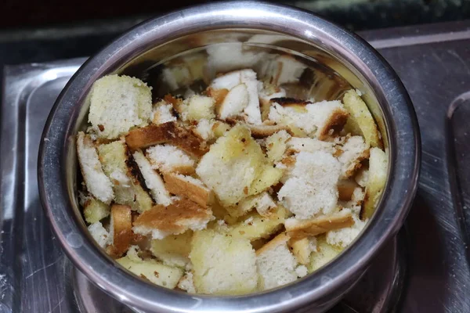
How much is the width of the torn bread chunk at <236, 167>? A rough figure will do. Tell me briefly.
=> 40 millimeters, roughly.
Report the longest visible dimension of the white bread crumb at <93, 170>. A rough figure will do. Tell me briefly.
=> around 39 millimeters
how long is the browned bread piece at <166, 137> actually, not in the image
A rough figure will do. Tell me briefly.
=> Around 40 millimeters long.
